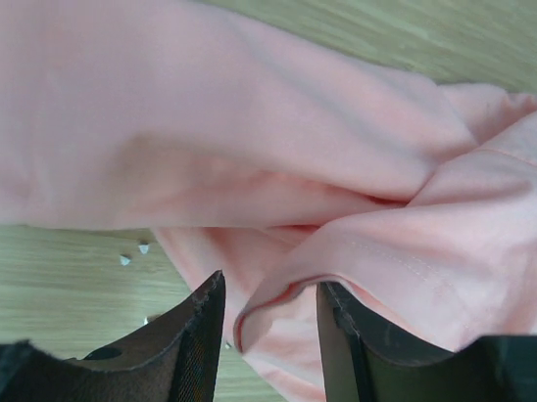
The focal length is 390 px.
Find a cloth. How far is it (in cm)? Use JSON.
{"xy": [286, 163], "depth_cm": 16.4}
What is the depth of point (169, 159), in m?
0.160
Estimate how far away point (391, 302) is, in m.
0.162
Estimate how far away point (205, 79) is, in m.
0.150
